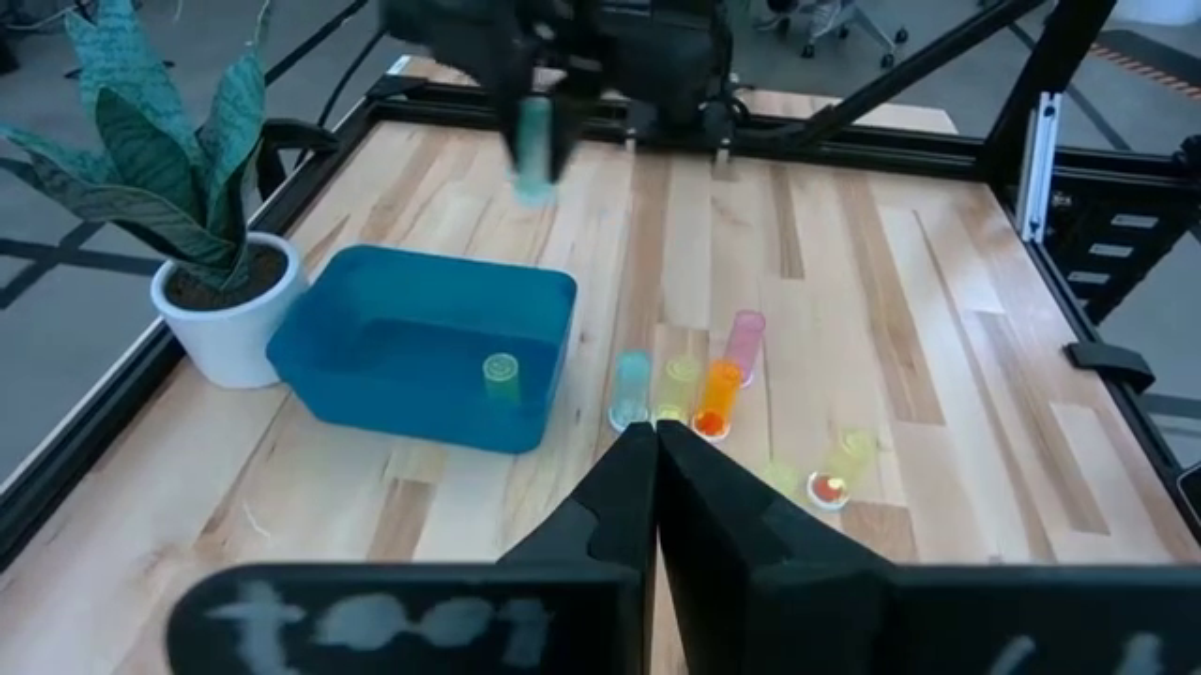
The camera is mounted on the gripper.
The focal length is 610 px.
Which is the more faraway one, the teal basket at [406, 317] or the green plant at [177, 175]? I think the teal basket.
